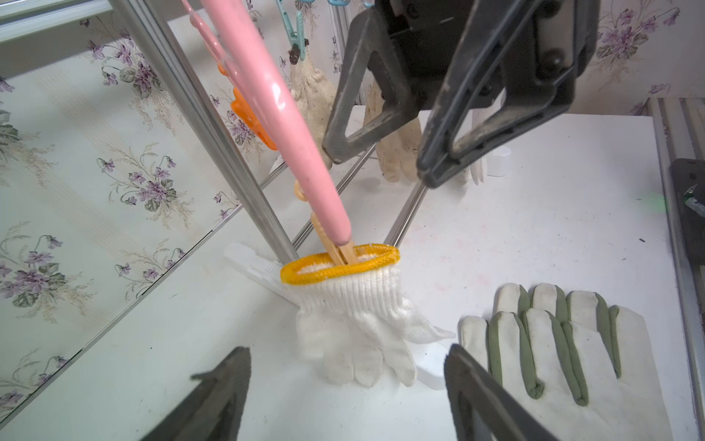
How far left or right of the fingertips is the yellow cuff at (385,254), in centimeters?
right 2.2 cm
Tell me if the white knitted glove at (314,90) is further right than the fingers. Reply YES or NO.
NO
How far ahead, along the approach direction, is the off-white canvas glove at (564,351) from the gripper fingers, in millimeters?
106 mm
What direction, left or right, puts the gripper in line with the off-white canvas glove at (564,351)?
right
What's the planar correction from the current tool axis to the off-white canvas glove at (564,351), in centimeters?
right 22.3 cm / down 14.2 cm
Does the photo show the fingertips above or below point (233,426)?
above
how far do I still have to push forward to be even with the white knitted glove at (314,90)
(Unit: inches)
16.9 in
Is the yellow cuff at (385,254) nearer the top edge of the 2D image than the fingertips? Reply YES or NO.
YES
